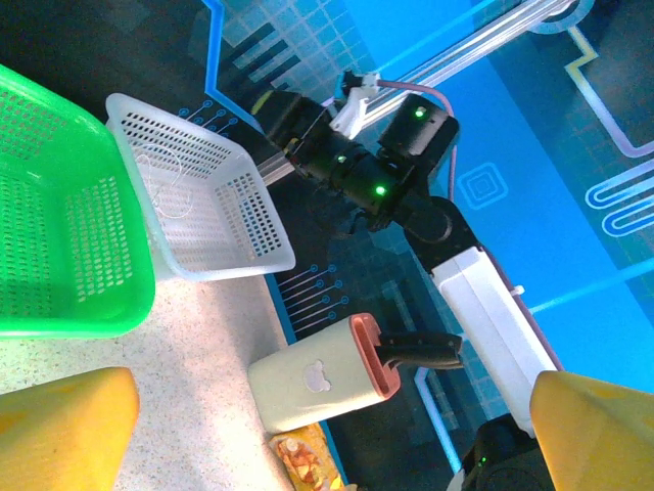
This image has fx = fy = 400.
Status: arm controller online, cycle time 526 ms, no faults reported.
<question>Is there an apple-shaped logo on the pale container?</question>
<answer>Yes, the pale container has an apple-shaped logo on its side.</answer>
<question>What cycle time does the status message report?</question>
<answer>The reported cycle time is 526 ms.</answer>
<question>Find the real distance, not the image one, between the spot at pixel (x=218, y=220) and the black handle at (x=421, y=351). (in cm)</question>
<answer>Roughly 44.3 cm.</answer>
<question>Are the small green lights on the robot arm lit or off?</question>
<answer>Lit</answer>
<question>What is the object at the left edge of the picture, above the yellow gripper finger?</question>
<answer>It is a green plastic basket with slotted sides.</answer>
